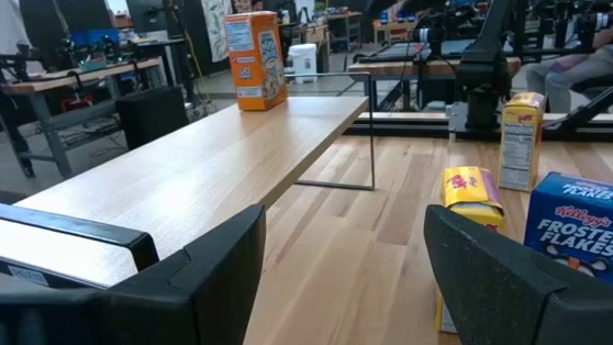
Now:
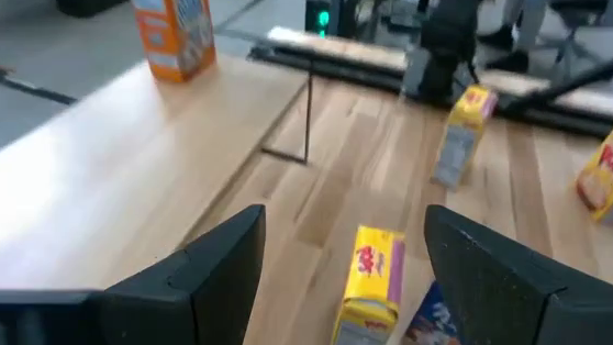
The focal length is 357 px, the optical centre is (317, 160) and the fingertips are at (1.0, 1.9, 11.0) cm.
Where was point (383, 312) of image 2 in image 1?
[486, 211]
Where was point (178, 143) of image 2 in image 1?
[254, 147]
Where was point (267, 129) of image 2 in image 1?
[334, 130]
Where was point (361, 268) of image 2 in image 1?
[456, 186]
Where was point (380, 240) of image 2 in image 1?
[467, 170]
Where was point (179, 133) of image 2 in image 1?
[255, 141]
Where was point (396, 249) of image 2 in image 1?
[484, 175]
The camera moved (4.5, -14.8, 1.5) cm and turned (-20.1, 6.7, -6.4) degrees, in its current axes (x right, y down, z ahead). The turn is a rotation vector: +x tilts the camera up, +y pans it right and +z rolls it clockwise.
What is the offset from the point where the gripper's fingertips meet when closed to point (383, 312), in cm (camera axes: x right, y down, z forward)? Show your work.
In image 1: (486, 211)
Lens distortion: small
Without the rotation = (486, 211) rotated by (20.1, -6.7, 6.4) degrees = (438, 101)
Parallax in y = 101 - 312 = -211 px
Pixels from centre = 101 - 160 = -59 px
Depth = (focal length × move down - pixels from centre × move ahead) / parallax = (357 × (-14.8) - (-59) × 1.5) / (-211) = (-5283.6 - (-88.5)) / (-211) = -5195.1 / (-211) = 24.6 cm
Right of the camera = (x - centre x) × depth / focal length = (383 - 317) × 24.6 / 357 = 4.5 cm
Down from the camera = (y - centre y) × depth / focal length = (312 - 160) × 24.6 / 357 = 10.5 cm
Offset = (right, down, depth) - fingertips = (4.5, 10.5, 24.6) - (1.0, 1.9, 11.0) = (3.5, 8.6, 13.6) cm
Between the fingers? no
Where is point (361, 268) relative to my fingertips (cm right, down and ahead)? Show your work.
In image 1: (456, 186)
Lens distortion: small
Without the rotation = (456, 186) rotated by (20.1, -6.7, 6.4) degrees = (416, 73)
Parallax in y = 73 - 268 = -195 px
Pixels from centre = 73 - 160 = -87 px
Depth = (focal length × move down - pixels from centre × move ahead) / parallax = (357 × (-14.8) - (-87) × 1.5) / (-195) = (-5283.6 - (-130.5)) / (-195) = -5153.1 / (-195) = 26.4 cm
Right of the camera = (x - centre x) × depth / focal length = (361 - 317) × 26.4 / 357 = 3.3 cm
Down from the camera = (y - centre y) × depth / focal length = (268 - 160) × 26.4 / 357 = 8.0 cm
Offset = (right, down, depth) - fingertips = (3.3, 8.0, 26.4) - (1.0, 1.9, 11.0) = (2.3, 6.1, 15.4) cm
Between the fingers? no
